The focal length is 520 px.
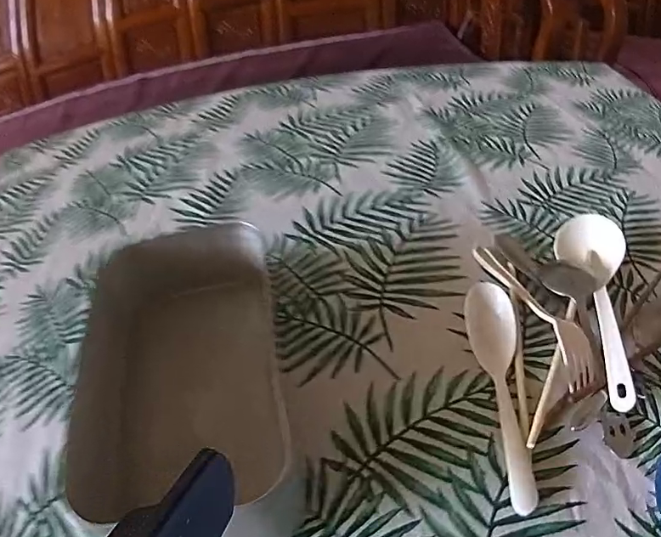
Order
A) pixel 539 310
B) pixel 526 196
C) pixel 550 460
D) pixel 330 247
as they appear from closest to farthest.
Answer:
pixel 550 460 < pixel 539 310 < pixel 330 247 < pixel 526 196

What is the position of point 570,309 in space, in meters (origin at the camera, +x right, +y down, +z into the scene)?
(0.161, 0.027, 0.326)

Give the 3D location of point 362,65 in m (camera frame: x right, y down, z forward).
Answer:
(0.052, -0.428, 1.046)

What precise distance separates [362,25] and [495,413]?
119.8cm

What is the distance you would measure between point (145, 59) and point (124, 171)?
2.744 feet

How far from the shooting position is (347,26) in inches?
49.03

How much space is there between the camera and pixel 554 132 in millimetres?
542

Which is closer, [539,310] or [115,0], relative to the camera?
[539,310]

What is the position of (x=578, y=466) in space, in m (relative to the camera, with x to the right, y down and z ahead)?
(0.133, 0.109, 0.248)

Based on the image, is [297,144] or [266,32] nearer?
[297,144]

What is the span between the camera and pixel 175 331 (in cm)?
36.0

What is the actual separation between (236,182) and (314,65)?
66.5 cm

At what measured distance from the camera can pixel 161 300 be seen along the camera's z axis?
14.87 inches

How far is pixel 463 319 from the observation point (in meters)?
0.34

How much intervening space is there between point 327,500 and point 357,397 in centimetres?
6.9

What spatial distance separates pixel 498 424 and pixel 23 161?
2.317 feet

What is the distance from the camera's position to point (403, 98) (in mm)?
631

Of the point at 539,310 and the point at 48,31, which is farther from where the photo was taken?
the point at 48,31

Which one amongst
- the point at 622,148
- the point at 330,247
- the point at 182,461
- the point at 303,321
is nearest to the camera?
the point at 182,461

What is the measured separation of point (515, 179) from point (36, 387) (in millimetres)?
449

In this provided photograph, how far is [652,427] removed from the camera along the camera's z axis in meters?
0.26

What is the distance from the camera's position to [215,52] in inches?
49.25

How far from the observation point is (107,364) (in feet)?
1.04
